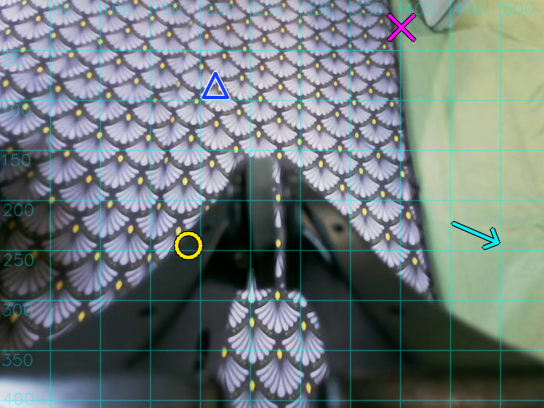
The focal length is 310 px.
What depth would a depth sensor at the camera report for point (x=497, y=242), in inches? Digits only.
11.0

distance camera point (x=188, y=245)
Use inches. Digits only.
3.0

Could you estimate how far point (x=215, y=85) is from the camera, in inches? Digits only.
11.3

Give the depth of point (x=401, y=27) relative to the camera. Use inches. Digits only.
14.5

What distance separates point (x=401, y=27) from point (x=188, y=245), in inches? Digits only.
15.9

